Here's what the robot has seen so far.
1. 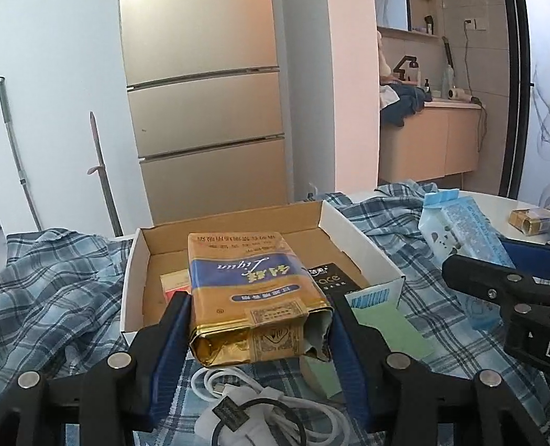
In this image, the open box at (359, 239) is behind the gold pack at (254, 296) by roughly 22.6 centimetres.
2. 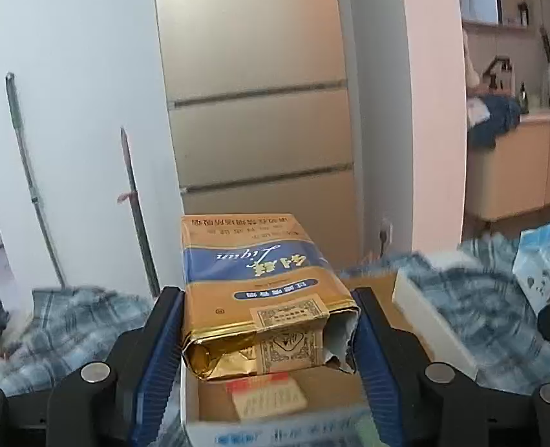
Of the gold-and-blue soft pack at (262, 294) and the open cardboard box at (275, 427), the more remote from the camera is the open cardboard box.
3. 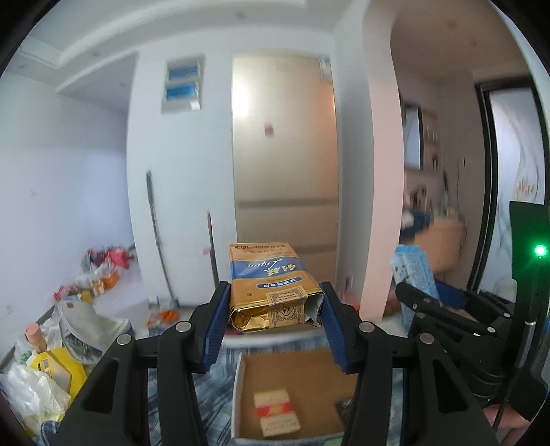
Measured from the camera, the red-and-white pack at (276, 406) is 24.9 centimetres away.
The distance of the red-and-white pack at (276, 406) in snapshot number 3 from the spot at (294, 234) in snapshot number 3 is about 86.0 centimetres.
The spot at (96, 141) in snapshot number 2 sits 149.1 centimetres from the camera.
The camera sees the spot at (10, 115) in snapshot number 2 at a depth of 136.7 centimetres.
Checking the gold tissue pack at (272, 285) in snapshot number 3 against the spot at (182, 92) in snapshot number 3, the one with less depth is the gold tissue pack at (272, 285) in snapshot number 3.
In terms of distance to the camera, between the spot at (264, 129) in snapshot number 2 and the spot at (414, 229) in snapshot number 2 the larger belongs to the spot at (414, 229) in snapshot number 2.
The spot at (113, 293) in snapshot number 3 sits 179.6 centimetres from the camera.
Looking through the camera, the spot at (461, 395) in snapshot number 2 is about 6.8 centimetres away.
